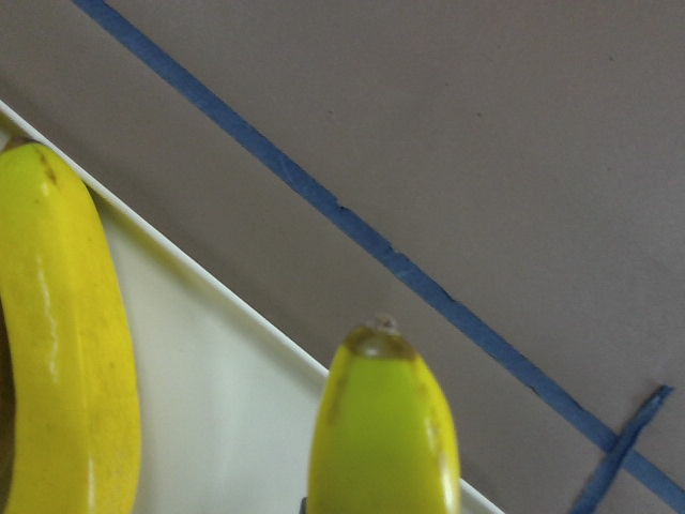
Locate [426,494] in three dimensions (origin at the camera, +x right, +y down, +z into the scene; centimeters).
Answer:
(2.3, 6.4, 13.5)

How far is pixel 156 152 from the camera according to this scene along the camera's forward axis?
0.217 m

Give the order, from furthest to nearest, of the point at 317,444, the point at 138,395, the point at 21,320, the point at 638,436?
the point at 638,436, the point at 138,395, the point at 21,320, the point at 317,444

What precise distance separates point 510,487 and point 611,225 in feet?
0.426

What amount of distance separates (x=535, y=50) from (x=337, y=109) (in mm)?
104

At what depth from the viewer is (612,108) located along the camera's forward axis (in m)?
0.245

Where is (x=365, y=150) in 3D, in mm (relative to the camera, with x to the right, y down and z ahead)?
(10, -50, 228)

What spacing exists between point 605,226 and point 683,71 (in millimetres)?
96

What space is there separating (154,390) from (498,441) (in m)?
0.148

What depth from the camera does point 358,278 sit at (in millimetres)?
220

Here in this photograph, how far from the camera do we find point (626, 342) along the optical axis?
9.07 inches

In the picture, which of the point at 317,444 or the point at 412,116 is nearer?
the point at 317,444

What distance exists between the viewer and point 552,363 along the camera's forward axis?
0.738 feet

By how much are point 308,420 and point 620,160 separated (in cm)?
19.2

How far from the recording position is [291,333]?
8.39 inches

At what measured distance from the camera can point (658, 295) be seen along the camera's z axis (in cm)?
23.5

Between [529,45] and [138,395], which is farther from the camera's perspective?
[529,45]

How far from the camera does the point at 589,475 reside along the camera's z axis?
0.220 m

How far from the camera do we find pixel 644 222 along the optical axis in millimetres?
239

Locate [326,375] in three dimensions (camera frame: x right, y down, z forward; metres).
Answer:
(-0.007, 0.048, 0.206)

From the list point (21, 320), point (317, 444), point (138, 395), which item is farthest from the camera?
point (138, 395)

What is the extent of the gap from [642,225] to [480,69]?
109 mm

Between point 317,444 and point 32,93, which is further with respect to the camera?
point 32,93
